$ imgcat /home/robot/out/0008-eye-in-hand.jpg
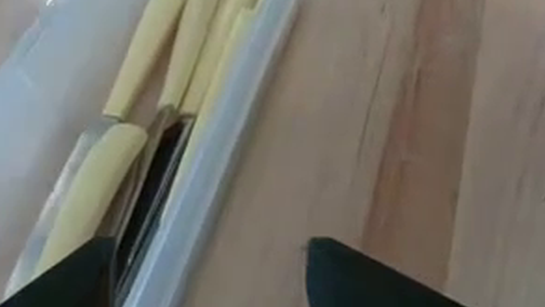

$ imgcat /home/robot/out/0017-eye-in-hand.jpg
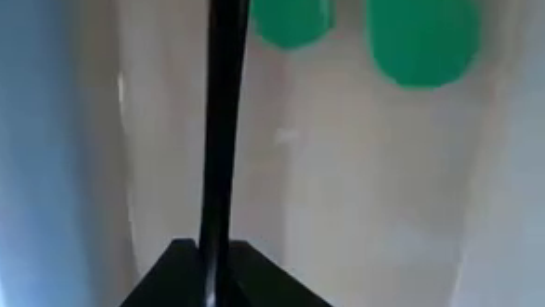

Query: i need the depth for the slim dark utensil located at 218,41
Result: approximately 8.4 centimetres
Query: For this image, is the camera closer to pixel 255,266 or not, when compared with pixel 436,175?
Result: yep
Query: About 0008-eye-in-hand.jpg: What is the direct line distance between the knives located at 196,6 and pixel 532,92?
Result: approximately 15.8 centimetres
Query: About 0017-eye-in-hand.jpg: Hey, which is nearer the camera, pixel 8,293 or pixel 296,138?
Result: pixel 8,293
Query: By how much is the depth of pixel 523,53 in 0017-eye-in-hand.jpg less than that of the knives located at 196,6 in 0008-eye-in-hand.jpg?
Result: 17.6 centimetres
